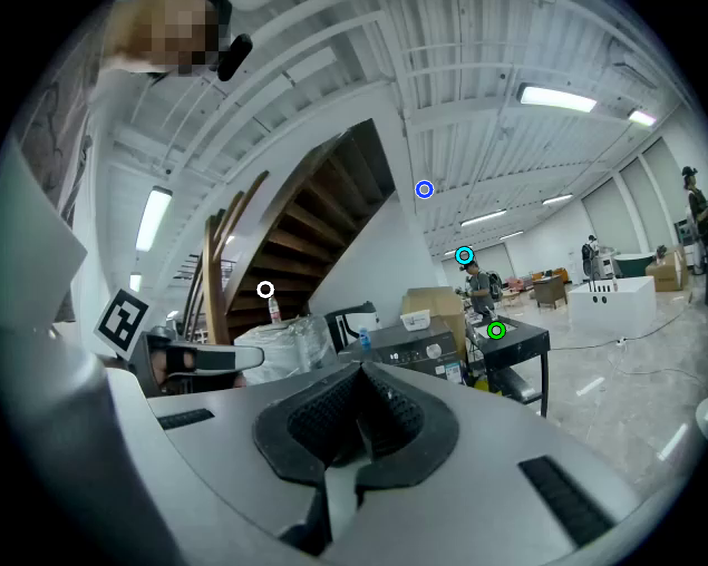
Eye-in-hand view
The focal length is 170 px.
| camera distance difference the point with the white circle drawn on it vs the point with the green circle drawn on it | 0.49m |
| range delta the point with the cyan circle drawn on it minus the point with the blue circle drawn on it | 2.64m |
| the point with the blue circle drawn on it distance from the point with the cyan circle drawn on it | 3.78m |
